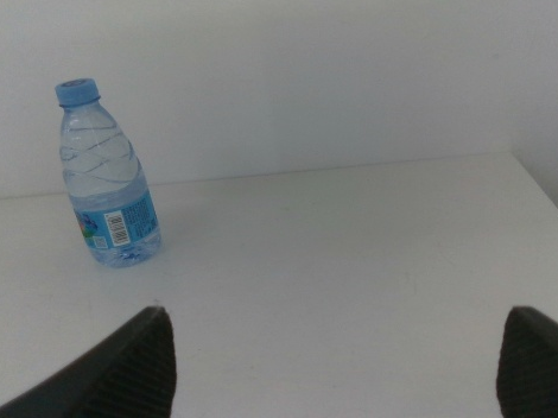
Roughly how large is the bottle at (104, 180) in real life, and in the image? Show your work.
Real size ≈ 16.8 cm
Edges: (72, 81), (132, 263)
Apparent size = √((132 - 72)² + (263 - 81)²) = 192 px
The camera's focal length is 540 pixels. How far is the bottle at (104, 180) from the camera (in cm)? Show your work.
Depth = focal length · real size / apparent size = 540 · 16.8 / 192 = 47.2 cm
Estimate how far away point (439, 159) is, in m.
0.652
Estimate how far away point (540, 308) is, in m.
0.393
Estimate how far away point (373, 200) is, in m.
0.573
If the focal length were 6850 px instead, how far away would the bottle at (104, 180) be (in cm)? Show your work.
Depth = focal length · real size / apparent size = 6850 · 16.8 / 192 = 599.4 cm
